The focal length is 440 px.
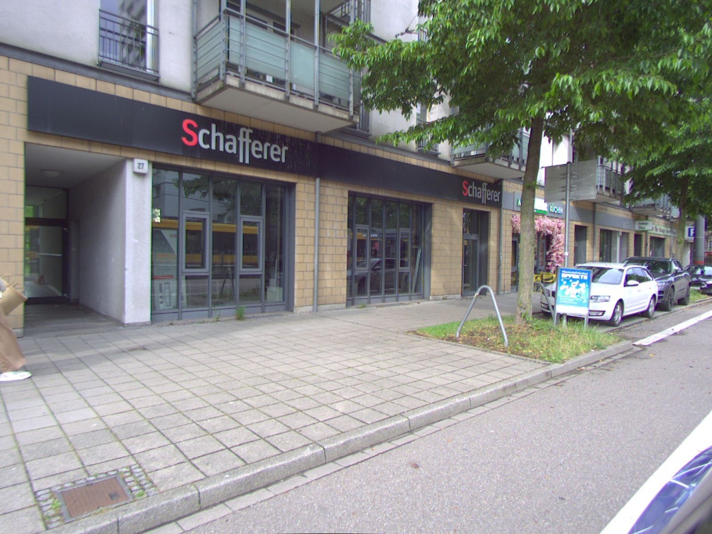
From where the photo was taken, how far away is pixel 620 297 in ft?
36.0

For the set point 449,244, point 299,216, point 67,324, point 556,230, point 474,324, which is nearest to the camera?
point 67,324

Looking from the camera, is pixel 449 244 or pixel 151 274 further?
pixel 449 244

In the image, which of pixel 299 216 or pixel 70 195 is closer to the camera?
pixel 299 216

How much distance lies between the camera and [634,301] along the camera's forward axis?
38.3ft

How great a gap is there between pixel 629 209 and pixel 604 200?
388 cm

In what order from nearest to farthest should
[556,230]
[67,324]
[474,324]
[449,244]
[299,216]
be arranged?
[67,324]
[474,324]
[299,216]
[449,244]
[556,230]

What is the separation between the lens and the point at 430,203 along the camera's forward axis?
14109 millimetres

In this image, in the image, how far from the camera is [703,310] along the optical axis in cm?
1466

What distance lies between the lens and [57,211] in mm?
13216

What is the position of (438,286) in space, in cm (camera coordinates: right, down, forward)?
(259, 58, 1418)

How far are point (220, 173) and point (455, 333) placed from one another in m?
5.74

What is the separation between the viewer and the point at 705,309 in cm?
1512

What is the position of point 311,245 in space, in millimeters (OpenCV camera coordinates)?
(-1072, -494, 10553)

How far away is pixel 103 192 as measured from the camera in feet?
28.9

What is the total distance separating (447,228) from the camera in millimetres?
14419

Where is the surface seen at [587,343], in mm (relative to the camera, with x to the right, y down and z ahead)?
(3909, 1249, 7777)

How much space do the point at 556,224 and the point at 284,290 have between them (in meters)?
13.8

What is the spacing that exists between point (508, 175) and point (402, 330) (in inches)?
391

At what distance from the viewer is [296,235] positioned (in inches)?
405

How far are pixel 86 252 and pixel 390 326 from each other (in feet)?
23.5

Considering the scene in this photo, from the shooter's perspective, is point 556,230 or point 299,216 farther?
point 556,230

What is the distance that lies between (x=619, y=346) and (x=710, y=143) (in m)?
15.0
